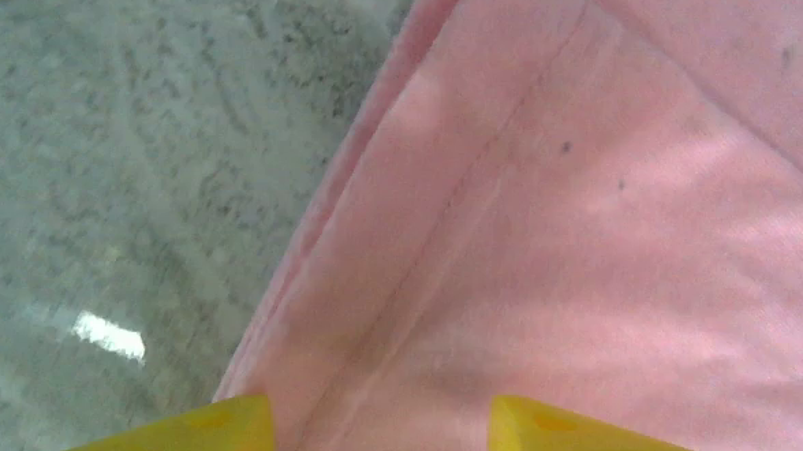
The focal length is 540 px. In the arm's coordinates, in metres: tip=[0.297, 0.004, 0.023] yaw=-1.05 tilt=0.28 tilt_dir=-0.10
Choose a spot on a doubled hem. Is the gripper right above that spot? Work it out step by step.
Doubled hem: at (410, 237)
Spot straight below the gripper: (374, 406)
Error right in the picture ≈ 0.006 m
Error up in the picture ≈ 0.032 m
Picture right, in the arm's axes = (cos(yaw), sin(yaw)) = (cos(-1.05), sin(-1.05)) = (0.498, -0.867)
Picture up, in the arm's axes = (-sin(yaw), cos(yaw)) = (0.867, 0.498)
Move = error right × picture right + error up × picture up = 0.006 × (0.498, -0.867) + 0.032 × (0.867, 0.498) = (0.031, 0.011) m
Goal = tip + move = (0.297, 0.004) + (0.031, 0.011) = (0.328, 0.015) m
Length of the move = √(0.031² + 0.011²) = 0.033 m
Lined up (within 0.02 m)? 0.033 ≥ 0.02, so no
